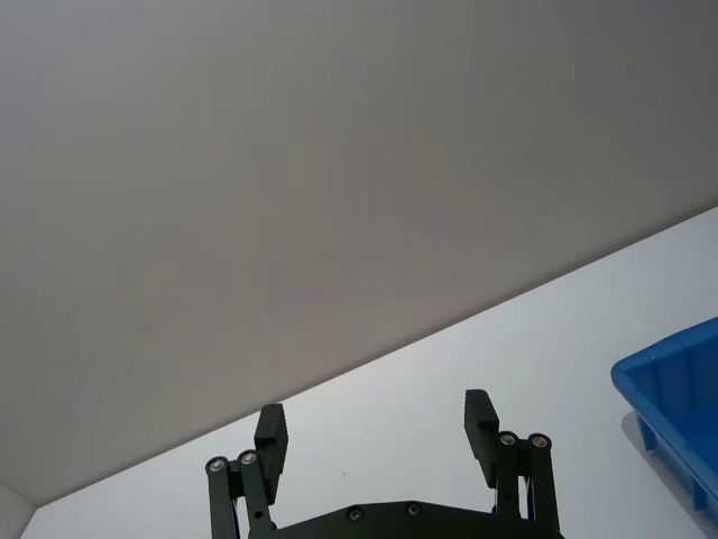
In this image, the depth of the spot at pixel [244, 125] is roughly 391 millimeters.
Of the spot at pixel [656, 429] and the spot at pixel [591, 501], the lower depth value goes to the spot at pixel [656, 429].
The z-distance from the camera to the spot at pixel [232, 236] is 432 millimeters.
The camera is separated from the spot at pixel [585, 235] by 484 millimeters.
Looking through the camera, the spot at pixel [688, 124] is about 444 millimeters away.
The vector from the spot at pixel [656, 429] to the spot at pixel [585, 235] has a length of 277 millimeters.
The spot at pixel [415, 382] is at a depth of 452 millimeters.
